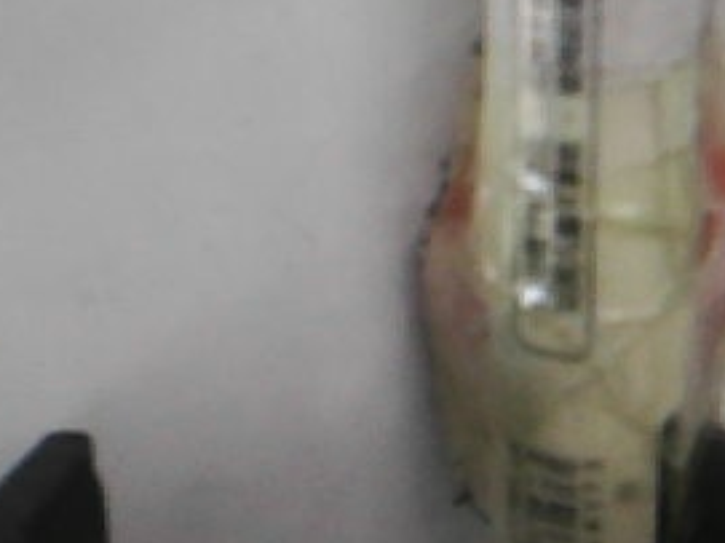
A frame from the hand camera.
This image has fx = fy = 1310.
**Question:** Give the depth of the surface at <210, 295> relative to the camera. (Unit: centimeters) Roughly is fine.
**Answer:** ~11 centimeters

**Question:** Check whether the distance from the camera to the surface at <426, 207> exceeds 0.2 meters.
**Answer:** no

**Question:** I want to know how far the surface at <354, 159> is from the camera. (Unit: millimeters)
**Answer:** ~112 millimeters

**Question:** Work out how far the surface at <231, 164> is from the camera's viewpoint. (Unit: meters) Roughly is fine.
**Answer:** ~0.11 meters

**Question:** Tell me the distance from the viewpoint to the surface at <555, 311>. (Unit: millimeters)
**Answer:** ~90 millimeters

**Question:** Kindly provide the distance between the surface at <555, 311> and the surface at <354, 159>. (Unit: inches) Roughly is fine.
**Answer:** ~1 inch

